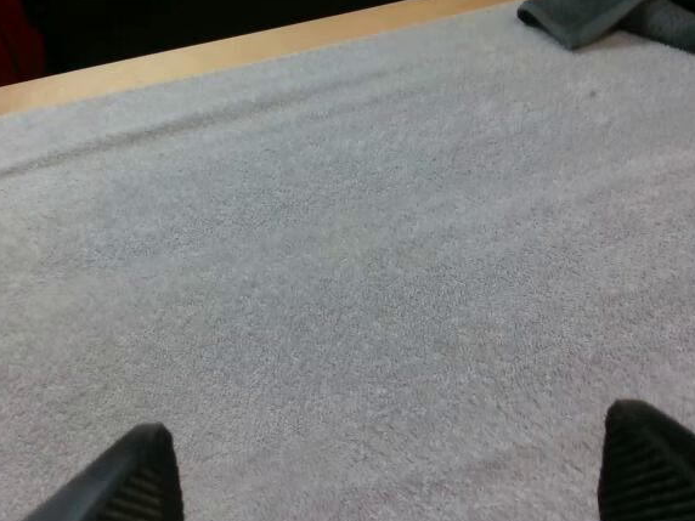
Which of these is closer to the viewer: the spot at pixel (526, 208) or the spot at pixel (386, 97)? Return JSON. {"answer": "spot at pixel (526, 208)"}
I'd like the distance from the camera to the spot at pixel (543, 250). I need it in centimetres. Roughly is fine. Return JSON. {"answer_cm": 39}
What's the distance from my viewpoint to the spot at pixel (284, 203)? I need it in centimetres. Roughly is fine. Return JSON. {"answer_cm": 45}
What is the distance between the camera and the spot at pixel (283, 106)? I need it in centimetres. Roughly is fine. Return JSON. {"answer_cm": 54}
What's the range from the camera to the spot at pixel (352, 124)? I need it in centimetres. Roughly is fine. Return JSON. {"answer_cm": 51}
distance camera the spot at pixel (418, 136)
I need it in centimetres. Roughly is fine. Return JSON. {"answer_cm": 49}
